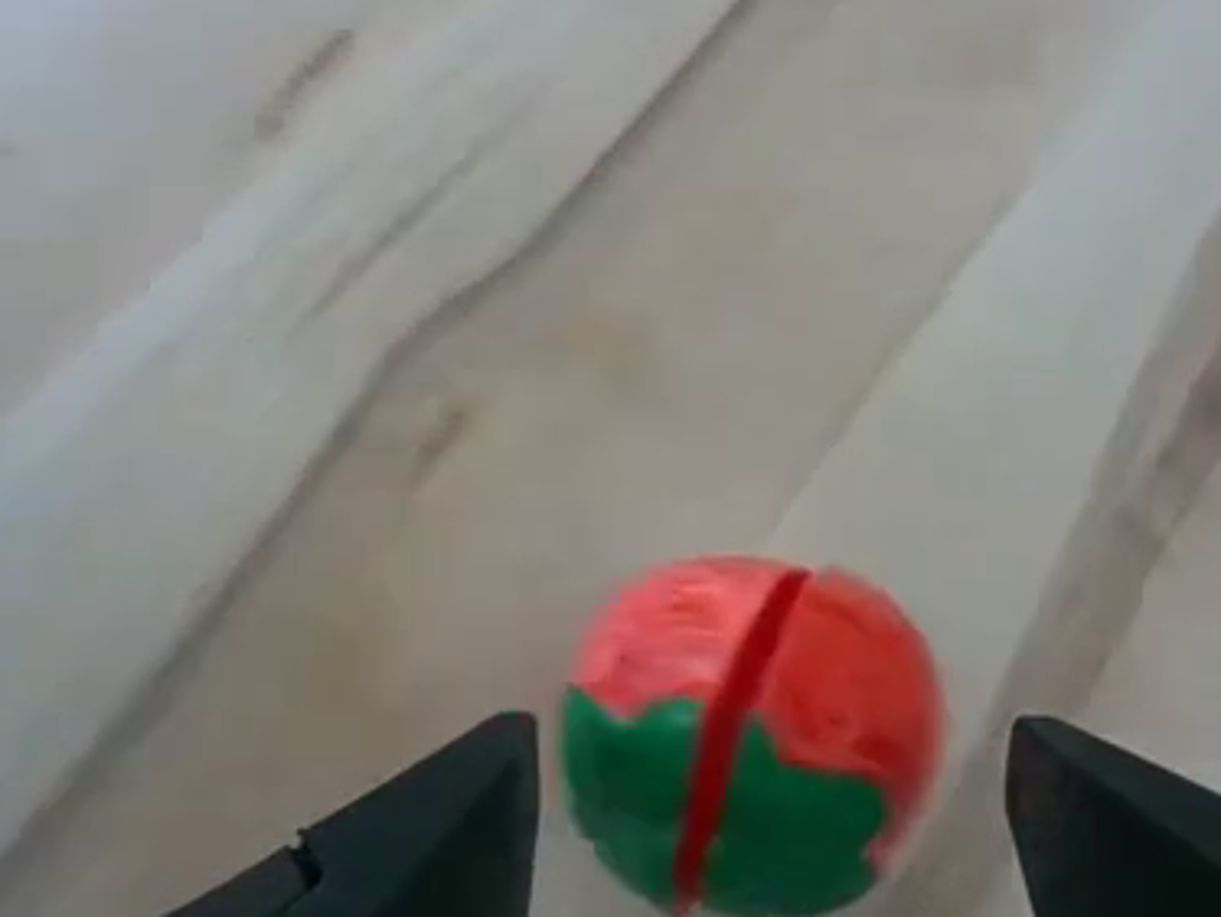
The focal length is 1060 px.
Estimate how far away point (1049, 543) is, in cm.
16.8
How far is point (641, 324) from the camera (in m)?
0.157
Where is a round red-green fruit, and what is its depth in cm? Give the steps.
Position in the image: (755, 690)
Endpoints: (567, 722), (938, 751)
Span in pixels = sqrt((938 - 567)^2 + (751 - 722)^2) = 372 px
Actual span ≈ 4.2 cm
Depth = focal length * actual span / span in pixels = 1060 * 4.2 / 372 = 12.0 cm
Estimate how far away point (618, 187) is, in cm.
16.1
